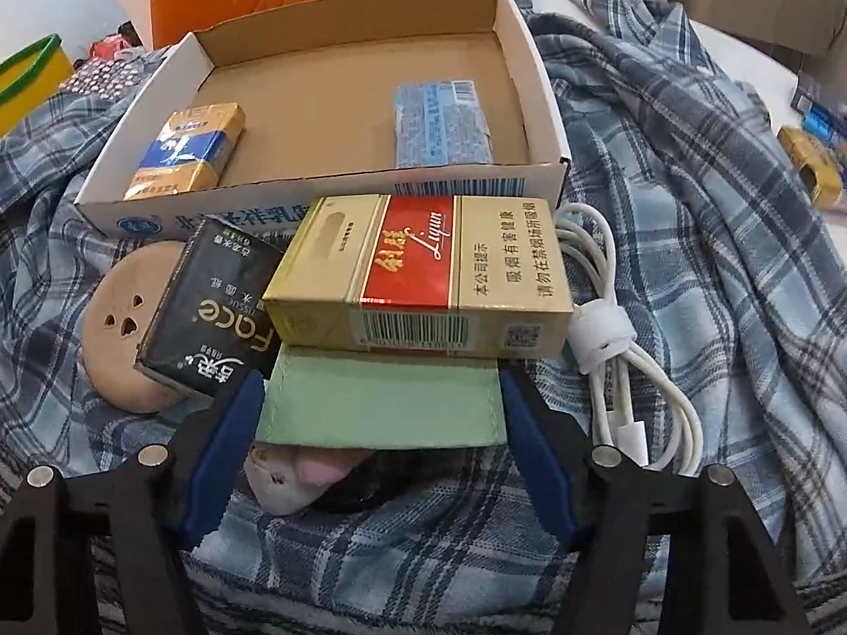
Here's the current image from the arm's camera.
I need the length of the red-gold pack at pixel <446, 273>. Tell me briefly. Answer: Somewhere around 8.5 cm.
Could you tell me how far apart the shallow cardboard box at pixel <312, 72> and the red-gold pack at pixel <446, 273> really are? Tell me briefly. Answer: Somewhere around 21.3 cm.
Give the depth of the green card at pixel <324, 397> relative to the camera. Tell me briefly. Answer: It's about 11.7 cm away.
